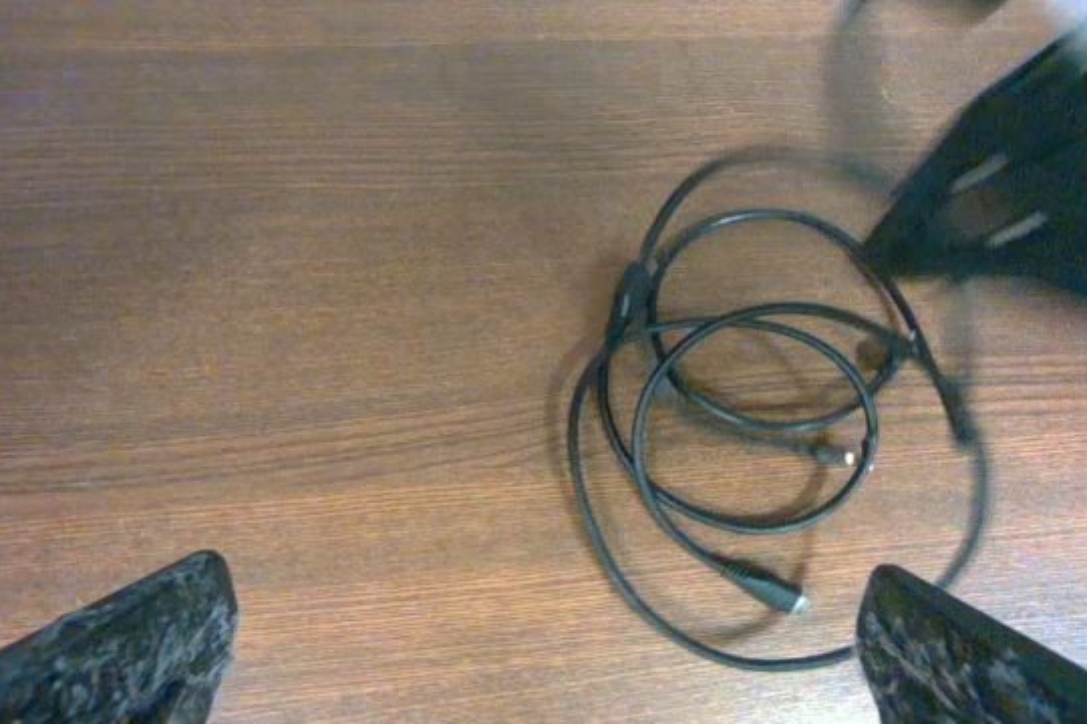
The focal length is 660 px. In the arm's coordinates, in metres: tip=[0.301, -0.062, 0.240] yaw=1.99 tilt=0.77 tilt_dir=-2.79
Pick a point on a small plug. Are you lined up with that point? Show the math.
Small plug: at (782, 594)
Going straight down, the gripper lands at: (520, 581)
Gap right in the image ≈ 0.136 m
Gap up in the image ≈ -0.005 m
Image right, in the arm's axes = (cos(yaw), sin(yaw)) = (cos(1.99), sin(1.99)) = (-0.407, 0.913)
Image up, in the arm's axes = (-sin(yaw), cos(yaw)) = (-0.913, -0.407)
Move = gap right × image right + gap up × image up = 0.136 × (-0.407, 0.913) + (-0.005) × (-0.913, -0.407) = (-0.051, 0.126) m
Target = tip + move = (0.301, -0.062) + (-0.051, 0.126) = (0.250, 0.064) m
Distance to move = √((-0.051)² + 0.126²) = 0.136 m
Lined up (within 0.02 m)? 0.136 ≥ 0.02, so no
